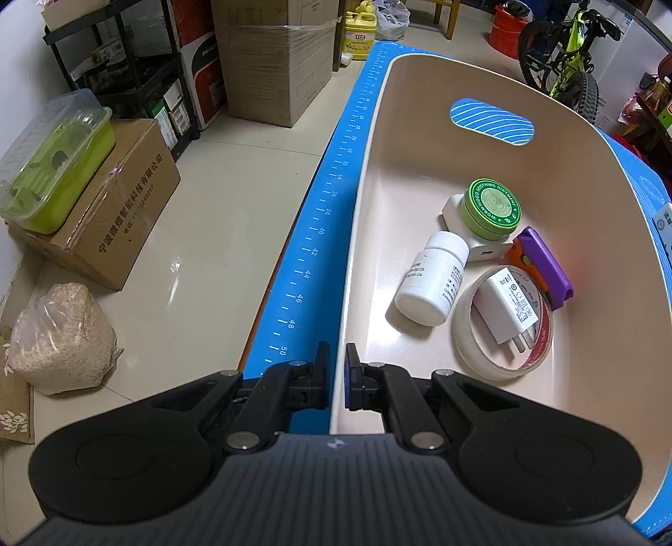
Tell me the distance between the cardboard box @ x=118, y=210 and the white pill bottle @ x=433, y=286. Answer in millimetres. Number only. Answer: 699
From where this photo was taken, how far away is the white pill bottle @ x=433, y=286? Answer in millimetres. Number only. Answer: 190
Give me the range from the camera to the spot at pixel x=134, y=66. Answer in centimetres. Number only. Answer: 53.2
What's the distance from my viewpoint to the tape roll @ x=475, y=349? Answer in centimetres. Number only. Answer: 18.9
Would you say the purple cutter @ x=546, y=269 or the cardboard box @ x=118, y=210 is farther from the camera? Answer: cardboard box
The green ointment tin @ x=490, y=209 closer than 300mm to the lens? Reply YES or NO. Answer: YES
